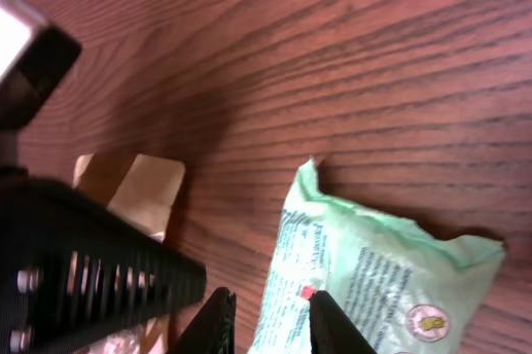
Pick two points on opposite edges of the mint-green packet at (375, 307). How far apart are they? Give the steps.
True span ≈ 7.1 cm
Endpoints: (272, 263), (459, 344)
Apparent span = sqrt((459 - 272)^2 + (344 - 263)^2) = 204 px
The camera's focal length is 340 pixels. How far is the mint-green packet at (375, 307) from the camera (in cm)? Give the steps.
Distance = focal length * true span / apparent span = 340 * 7.1 / 204 = 11.8 cm
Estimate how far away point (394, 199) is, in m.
0.13
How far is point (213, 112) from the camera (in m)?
0.19
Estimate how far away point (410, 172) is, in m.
0.13
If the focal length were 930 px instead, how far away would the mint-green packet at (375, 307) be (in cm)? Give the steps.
Distance = focal length * true span / apparent span = 930 * 7.1 / 204 = 32.4 cm
